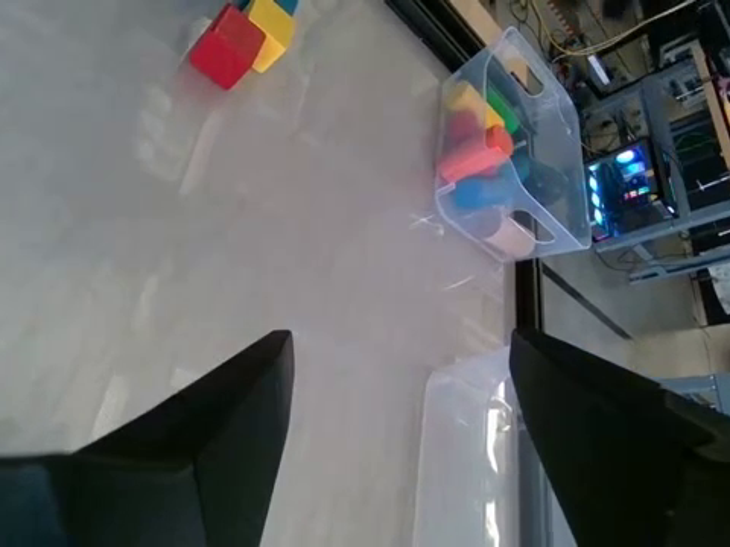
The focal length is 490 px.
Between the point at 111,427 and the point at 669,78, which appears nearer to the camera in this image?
the point at 111,427

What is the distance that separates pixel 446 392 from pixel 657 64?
4.14 m

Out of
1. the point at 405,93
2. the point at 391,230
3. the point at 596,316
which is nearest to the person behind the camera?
the point at 391,230

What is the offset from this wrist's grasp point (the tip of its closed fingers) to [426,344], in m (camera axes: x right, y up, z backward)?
(0.039, -0.036, -0.269)

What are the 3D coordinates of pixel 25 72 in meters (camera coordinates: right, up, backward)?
(-0.161, 0.095, -0.227)

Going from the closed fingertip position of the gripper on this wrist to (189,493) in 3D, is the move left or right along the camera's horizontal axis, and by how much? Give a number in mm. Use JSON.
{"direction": "left", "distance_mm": 28}

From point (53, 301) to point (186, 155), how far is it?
10.9cm

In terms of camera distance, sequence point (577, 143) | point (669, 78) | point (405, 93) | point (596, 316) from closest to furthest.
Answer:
1. point (405, 93)
2. point (577, 143)
3. point (596, 316)
4. point (669, 78)

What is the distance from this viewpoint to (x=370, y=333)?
13.36 inches

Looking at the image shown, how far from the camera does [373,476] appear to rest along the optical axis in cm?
30.6

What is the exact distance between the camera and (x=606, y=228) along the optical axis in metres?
3.07

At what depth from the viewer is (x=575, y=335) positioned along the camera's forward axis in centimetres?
262.3

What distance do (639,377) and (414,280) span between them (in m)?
0.31

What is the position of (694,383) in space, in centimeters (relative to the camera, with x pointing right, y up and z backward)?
(180.7, -60.5, -269.2)

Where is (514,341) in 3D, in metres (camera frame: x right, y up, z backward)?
(0.033, -0.015, -0.107)

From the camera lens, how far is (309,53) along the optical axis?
37.9 cm

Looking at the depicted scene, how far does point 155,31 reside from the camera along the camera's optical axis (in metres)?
0.28

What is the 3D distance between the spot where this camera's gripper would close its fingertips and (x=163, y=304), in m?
0.17

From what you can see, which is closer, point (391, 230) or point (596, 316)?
point (391, 230)

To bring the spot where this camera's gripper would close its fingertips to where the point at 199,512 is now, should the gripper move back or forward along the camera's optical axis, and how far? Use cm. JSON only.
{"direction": "back", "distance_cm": 5.2}

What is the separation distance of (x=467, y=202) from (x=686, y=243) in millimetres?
3693

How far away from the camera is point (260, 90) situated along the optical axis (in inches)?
13.07

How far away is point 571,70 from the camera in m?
3.73

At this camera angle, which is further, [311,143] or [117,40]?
[311,143]

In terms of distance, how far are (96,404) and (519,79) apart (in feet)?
1.61

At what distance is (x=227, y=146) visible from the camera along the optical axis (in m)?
0.30

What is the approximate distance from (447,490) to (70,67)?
34.8cm
